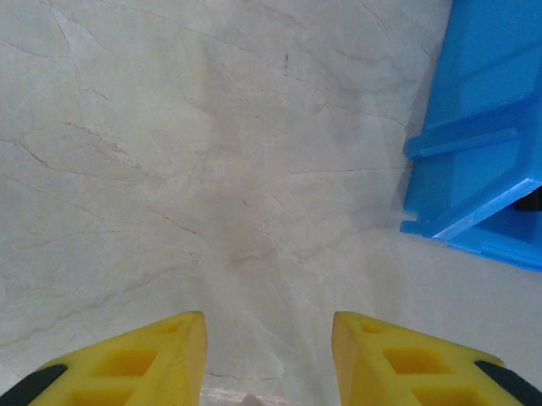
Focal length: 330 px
Seen from the camera, of the bin at x=474, y=152 and the spot at pixel x=242, y=45 the further one is the spot at pixel x=242, y=45.
In this image, the depth of the spot at pixel x=158, y=178 is roughly 0.23m.
Looking through the camera, the spot at pixel x=282, y=201 is about 0.24m away.
The camera is separated from the spot at pixel x=168, y=56 by 0.23m.
Of the spot at pixel x=268, y=393 and the spot at pixel x=506, y=200, the one farther from the camera is the spot at pixel x=268, y=393.
From the lens, the spot at pixel x=269, y=57 is about 0.24m away.
Taking depth into account, the bin at x=474, y=152 and the spot at pixel x=282, y=201 are 0.12m apart.
